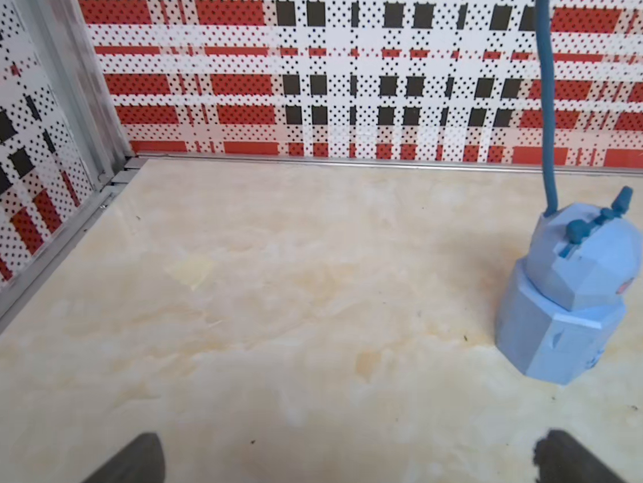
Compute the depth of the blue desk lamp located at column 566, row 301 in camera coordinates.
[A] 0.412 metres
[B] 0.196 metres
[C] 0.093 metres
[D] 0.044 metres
B
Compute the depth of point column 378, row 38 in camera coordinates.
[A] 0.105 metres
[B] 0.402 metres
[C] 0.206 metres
B
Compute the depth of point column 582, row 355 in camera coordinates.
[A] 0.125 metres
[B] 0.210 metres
B
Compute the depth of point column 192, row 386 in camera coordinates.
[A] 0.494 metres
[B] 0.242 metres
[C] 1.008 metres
B
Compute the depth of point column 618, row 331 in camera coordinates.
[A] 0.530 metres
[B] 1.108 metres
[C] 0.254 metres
C
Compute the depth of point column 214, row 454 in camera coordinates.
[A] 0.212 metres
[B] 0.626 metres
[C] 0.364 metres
A
